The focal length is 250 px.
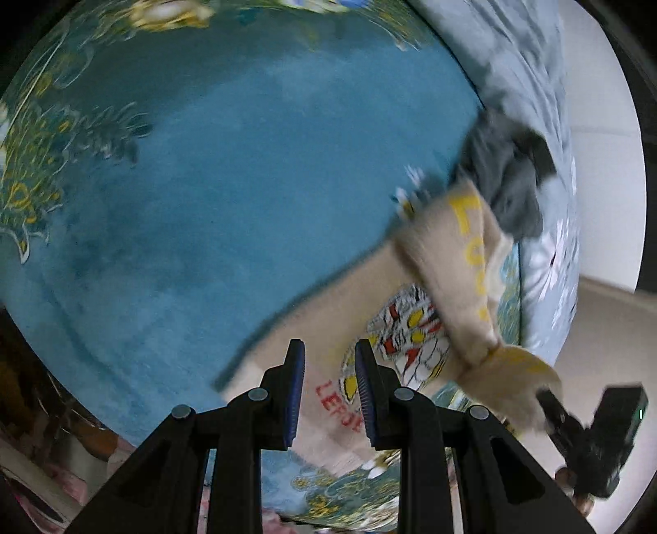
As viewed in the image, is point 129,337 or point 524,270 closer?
point 129,337

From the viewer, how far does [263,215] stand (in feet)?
0.748

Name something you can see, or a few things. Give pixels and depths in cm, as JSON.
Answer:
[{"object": "sweater", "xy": [415, 328], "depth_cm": 33.0}]

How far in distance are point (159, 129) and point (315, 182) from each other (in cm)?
16.8

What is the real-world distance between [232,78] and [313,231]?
18.4cm

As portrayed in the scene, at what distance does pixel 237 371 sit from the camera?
0.790 feet

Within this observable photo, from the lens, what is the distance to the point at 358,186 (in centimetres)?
26.8

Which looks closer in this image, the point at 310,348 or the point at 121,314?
the point at 121,314

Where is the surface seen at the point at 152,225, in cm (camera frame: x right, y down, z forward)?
(-15.5, -4.6, 18.2)

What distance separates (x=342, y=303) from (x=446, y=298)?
15.0 centimetres

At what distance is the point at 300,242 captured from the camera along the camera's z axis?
0.250 meters

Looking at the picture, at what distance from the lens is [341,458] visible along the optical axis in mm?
331

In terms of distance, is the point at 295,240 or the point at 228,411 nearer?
the point at 228,411

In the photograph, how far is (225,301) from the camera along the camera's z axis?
0.745ft

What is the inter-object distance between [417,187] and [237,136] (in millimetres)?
229

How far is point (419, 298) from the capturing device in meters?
0.325

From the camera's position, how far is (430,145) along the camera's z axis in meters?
0.301

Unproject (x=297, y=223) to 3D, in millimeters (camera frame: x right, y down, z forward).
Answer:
(-30, -54, 245)
